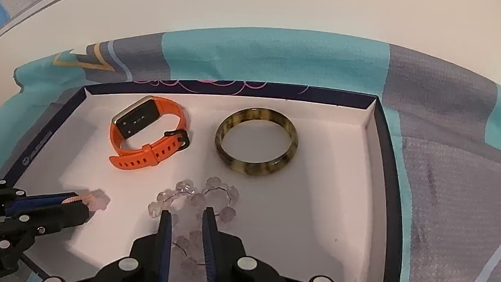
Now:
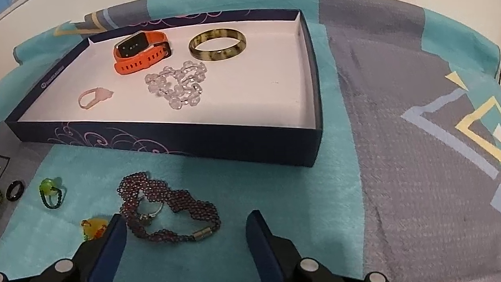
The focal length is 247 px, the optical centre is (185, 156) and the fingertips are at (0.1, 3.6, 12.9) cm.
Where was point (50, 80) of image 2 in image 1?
[34, 152]
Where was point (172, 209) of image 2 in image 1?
out of view
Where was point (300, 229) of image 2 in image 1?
out of view
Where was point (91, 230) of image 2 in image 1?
out of view
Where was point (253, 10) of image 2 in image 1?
[312, 87]
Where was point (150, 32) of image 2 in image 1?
[162, 98]
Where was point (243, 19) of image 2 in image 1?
[296, 97]
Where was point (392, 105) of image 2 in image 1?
[458, 280]
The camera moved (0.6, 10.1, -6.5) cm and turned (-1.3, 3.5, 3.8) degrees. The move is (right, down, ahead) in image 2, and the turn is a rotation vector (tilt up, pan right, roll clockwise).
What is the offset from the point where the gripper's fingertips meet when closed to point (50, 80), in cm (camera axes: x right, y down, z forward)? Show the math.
Match in image 1: (34, 152)
Lens distortion: too large to triangulate
Estimated depth ~ 27.5 cm
Right of the camera ~ -17.5 cm
Down from the camera ~ -9.9 cm
Offset = (right, down, depth) - fingertips = (-17.5, -9.9, 27.5) - (0.1, 3.6, 12.9) = (-17.6, -13.5, 14.6) cm
Would closing now pinch that exact spot? no
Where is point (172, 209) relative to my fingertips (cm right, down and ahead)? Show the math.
Match in image 1: out of view, so can't triangulate
Estimated depth ~ 14.2 cm
Right of the camera = (x - centre x) * depth / focal length = (172 - 185) * 14.2 / 247 = -0.7 cm
Down from the camera = (y - centre y) * depth / focal length = (209 - 156) * 14.2 / 247 = 3.0 cm
Offset = (right, down, depth) - fingertips = (-0.7, 3.0, 14.2) - (0.1, 3.6, 12.9) = (-0.8, -0.6, 1.3) cm
Would closing now pinch that exact spot? maybe
